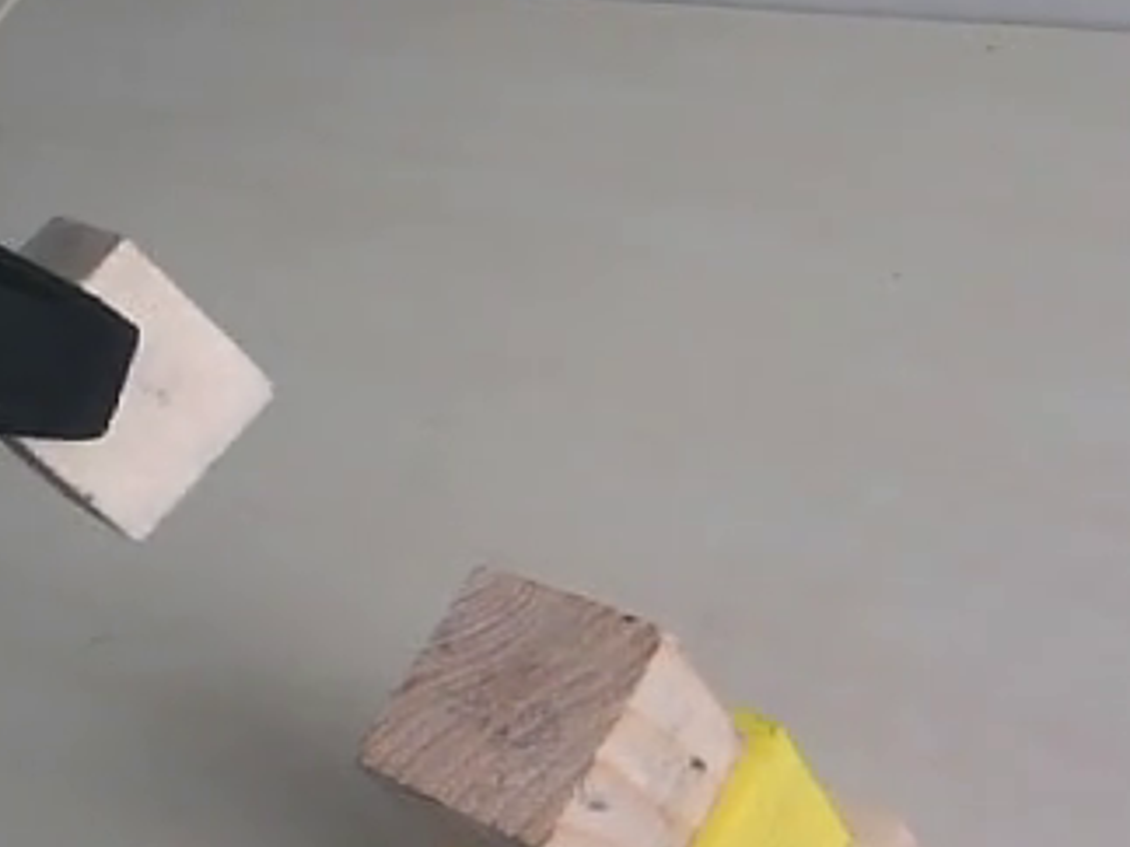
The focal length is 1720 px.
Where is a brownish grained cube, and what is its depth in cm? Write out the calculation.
Pixel: (558, 729)
Opposite edges: (417, 662), (701, 821)
Apparent span = √((701 − 417)² + (821 − 662)²) = 325 px
Physical span ≈ 6.7 cm
Distance from the camera = focal length × physical span ÷ apparent span = 1720 × 6.7 ÷ 325 = 35.5 cm
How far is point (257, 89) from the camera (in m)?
0.843
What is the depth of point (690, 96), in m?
0.722
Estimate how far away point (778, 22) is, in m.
0.727
